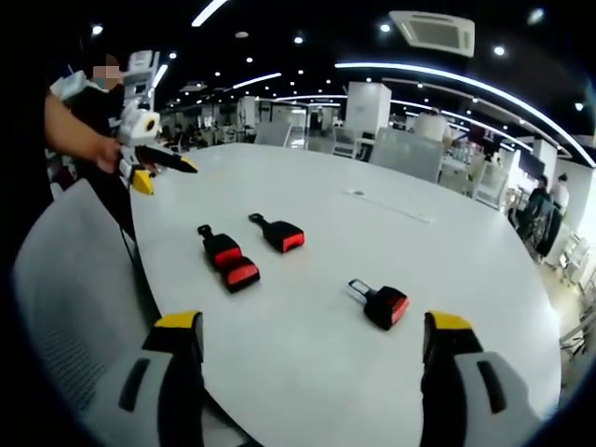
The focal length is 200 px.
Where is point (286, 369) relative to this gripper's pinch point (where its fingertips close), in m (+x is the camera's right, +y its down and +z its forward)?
(-0.023, 0.085, 0.040)

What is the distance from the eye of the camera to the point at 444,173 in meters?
1.991

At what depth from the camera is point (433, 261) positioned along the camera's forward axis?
1.092ft

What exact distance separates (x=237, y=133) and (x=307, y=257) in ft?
17.273

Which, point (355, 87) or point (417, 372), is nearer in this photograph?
point (417, 372)

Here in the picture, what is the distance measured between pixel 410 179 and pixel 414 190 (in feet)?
0.688

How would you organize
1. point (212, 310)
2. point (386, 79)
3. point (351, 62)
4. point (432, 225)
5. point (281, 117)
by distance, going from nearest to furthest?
point (212, 310) < point (432, 225) < point (351, 62) < point (386, 79) < point (281, 117)

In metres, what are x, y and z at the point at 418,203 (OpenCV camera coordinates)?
(0.401, -0.086, 0.606)

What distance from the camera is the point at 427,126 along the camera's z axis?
1.950 m

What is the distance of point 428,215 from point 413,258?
0.905ft

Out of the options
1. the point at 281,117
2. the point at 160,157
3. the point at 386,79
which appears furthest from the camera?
the point at 281,117

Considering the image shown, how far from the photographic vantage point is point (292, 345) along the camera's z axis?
19.1 cm

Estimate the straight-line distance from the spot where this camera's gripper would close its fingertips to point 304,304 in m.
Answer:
0.125

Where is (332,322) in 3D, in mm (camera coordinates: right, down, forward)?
(35, 117, 221)

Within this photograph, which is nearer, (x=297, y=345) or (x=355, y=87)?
(x=297, y=345)

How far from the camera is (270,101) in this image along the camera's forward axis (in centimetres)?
545.4

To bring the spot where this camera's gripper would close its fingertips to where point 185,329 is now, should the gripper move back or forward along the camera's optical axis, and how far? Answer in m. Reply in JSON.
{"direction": "back", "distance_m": 0.049}

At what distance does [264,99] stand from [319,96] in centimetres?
192.5

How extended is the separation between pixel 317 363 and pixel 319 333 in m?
0.040

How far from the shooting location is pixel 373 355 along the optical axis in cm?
18.0

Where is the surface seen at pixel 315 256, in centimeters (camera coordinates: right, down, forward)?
(1.8, 4.9, 33.3)

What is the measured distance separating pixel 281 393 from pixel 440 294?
0.910 ft

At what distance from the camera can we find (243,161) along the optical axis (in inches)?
37.45

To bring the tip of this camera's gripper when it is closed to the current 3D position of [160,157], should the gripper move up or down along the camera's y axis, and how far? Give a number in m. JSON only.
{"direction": "up", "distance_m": 0.195}

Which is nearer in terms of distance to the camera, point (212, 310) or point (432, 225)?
point (212, 310)

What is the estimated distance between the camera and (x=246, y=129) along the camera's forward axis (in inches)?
184.02

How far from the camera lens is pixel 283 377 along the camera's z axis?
0.513ft
